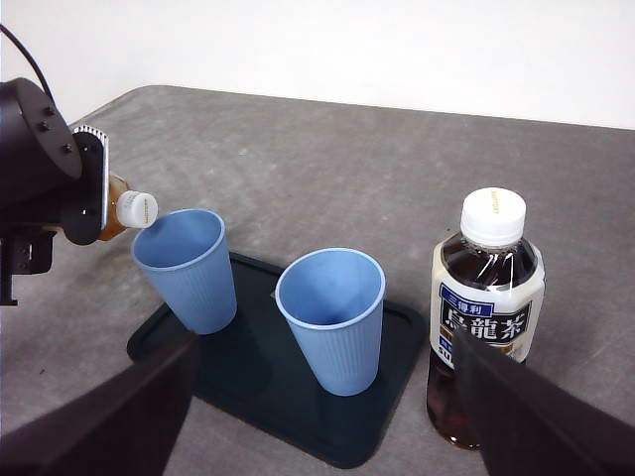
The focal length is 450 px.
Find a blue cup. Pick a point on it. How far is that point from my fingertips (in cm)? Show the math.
Where the fingertips would meet: pixel (328, 343), depth ≈ 12.3 cm
Blue cup: pixel (182, 253), depth ≈ 44.2 cm
Ahead = object depth - fingertip depth = 44.2 - 12.3 = 31.9 cm
Right of the fingertips ≈ -14.3 cm
Down from the fingertips ≈ -1.3 cm
Total distance = √(ahead² + right² + down²) = √(31.9² + (-14.3)² + (-1.3)²) = 35.0 cm
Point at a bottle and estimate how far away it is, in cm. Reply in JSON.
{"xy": [488, 272], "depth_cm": 23.8}
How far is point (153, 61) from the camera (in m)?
0.944
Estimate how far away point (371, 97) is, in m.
0.789
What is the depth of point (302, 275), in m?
0.360
